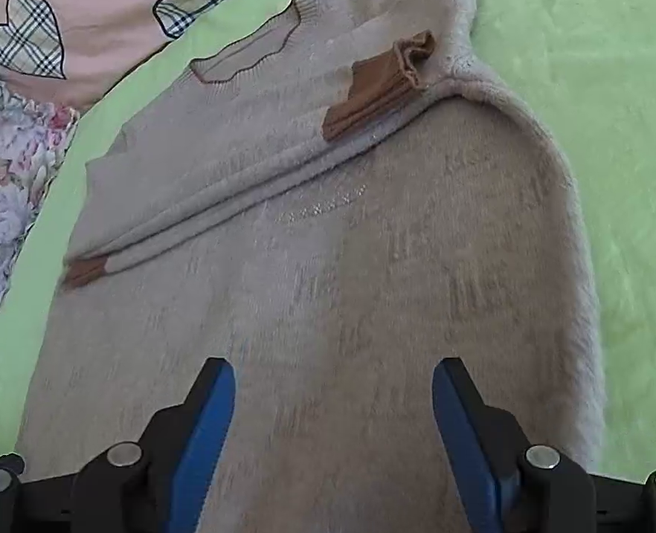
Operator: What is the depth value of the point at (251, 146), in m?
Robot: approx. 0.311 m
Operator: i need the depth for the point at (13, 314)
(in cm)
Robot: approx. 52.7 cm
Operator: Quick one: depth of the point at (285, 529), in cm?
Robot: approx. 16.5 cm
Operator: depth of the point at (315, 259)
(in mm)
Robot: approx. 243 mm
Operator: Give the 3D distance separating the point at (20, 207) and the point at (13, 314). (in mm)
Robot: approx. 221 mm
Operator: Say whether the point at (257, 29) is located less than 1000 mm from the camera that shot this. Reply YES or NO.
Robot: YES
